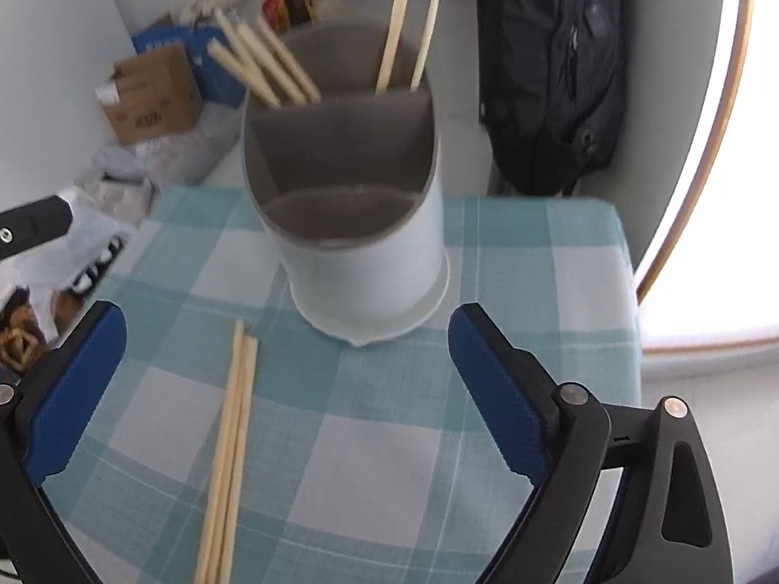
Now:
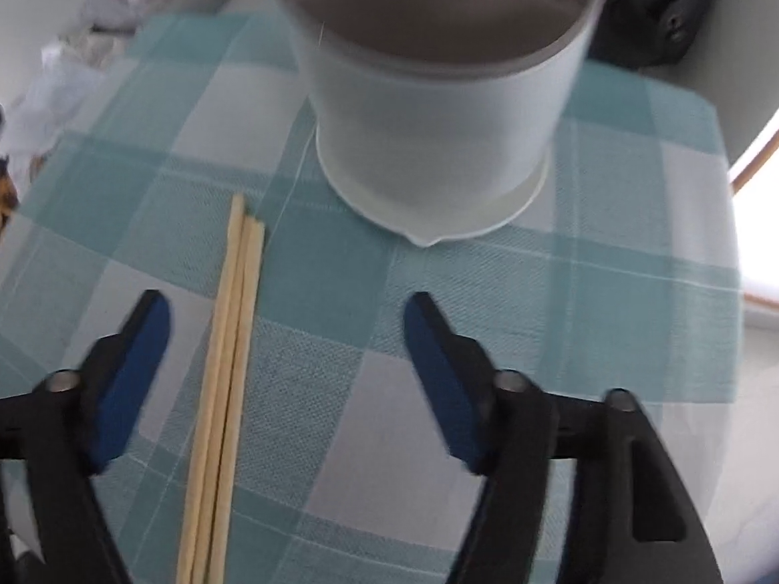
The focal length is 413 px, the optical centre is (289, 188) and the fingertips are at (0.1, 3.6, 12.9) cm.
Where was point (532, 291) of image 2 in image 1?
[439, 371]
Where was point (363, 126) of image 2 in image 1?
[308, 277]
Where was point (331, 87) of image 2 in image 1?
[288, 258]
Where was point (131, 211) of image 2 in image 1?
[163, 333]
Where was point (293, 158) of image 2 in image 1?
[276, 296]
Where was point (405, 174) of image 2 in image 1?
[337, 302]
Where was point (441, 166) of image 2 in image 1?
[356, 295]
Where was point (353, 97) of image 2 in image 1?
[305, 264]
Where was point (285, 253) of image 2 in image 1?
[272, 356]
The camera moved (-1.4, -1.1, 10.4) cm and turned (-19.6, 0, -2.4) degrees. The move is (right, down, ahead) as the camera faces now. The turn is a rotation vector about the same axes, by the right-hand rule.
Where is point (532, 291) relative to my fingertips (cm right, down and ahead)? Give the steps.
Same point in image 1: (439, 371)
Lens distortion: too large to triangulate
Depth by eye ≈ 15.4 cm
Right of the camera ≈ 10.6 cm
Down from the camera ≈ 4.5 cm
Offset = (right, down, depth) - fingertips = (10.6, 4.5, 15.4) - (0.1, 3.6, 12.9) = (10.5, 0.9, 2.5) cm
Would the fingertips close on that exact spot? no
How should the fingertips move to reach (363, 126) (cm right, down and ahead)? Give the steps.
Same point in image 1: (308, 277)
Lens distortion: small
Corrected for the turn = (308, 277) rotated by (19.6, 0, 2.4) degrees = (307, 135)
Disparity in x = 307 - 363 = -56 px
Pixels from centre = 307 - 289 = 18 px
Depth = (focal length · move right - pixels from centre · move ahead) / disparity = (413 · (-1.4) - 18 · 10.4) / (-56) = (-578.2 - 187.2) / (-56) = -765.4 / (-56) = 13.7 cm
Right of the camera = (x - centre x) · depth / focal length = (363 - 289) · 13.7 / 413 = 2.5 cm
Down from the camera = (y - centre y) · depth / focal length = (126 - 188) · 13.7 / 413 = -2.1 cm
Offset = (right, down, depth) - fingertips = (2.5, -2.1, 13.7) - (0.1, 3.6, 12.9) = (2.4, -5.7, 0.8) cm
Would the fingertips close on that exact spot? no
